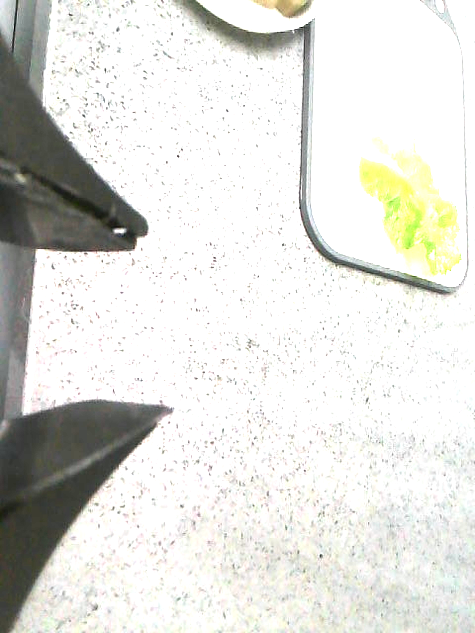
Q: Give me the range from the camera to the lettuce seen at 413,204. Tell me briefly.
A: In this image, the depth of the lettuce seen at 413,204 is roughly 445 mm.
